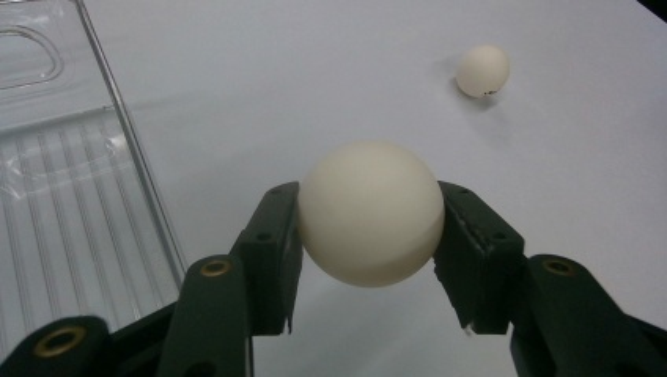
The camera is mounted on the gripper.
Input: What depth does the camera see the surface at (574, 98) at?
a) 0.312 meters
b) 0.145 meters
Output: a)
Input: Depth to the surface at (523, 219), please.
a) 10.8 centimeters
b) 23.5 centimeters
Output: b)
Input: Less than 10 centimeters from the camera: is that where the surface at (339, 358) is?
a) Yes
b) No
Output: b)
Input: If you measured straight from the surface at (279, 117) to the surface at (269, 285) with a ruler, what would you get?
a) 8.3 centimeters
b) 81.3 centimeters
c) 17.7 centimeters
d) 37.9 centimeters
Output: c)
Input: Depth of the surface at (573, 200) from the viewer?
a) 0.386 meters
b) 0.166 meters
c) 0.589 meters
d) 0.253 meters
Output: d)
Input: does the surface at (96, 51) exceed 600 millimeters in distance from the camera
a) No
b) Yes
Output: a)
